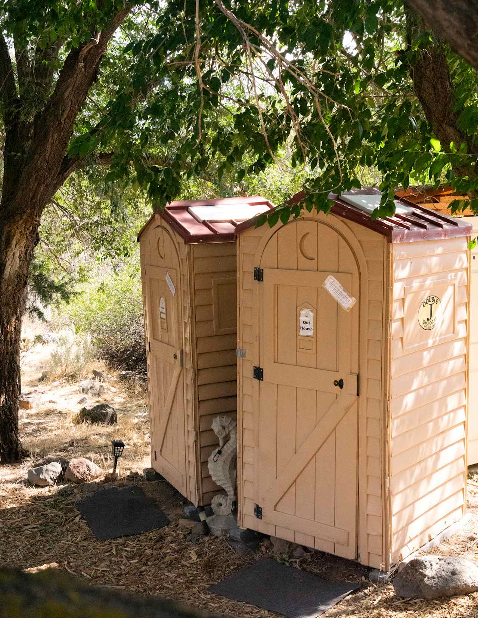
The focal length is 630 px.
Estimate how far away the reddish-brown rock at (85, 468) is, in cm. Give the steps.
Edge pixels: (65, 471), (101, 471)
True size ≈ 35.8 cm
Apparent size = 101 − 65 = 36 px
Distance from the camera = focal length × true size / apparent size = 630 × 35.8 / 36 = 626.5 cm
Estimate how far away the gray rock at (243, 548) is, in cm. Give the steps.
Edge pixels: (227, 541), (253, 556)
True size ≈ 22.4 cm
Apparent size = √((253 − 227)² + (556 − 541)²) = 30 px
Distance from the camera = focal length × true size / apparent size = 630 × 22.4 / 30 = 470.4 cm
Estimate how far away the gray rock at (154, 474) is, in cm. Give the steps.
Edge pixels: (144, 478), (162, 476)
True size ≈ 17.9 cm
Apparent size = √((162 − 144)² + (478 − 476)²) = 18 px
Distance from the camera = focal length × true size / apparent size = 630 × 17.9 / 18 = 626.5 cm
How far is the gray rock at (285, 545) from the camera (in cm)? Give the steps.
Edge pixels: (270, 538), (298, 547)
True size ≈ 21.4 cm
Apparent size = √((298 − 270)² + (547 − 538)²) = 29 px
Distance from the camera = focal length × true size / apparent size = 630 × 21.4 / 29 = 464.9 cm
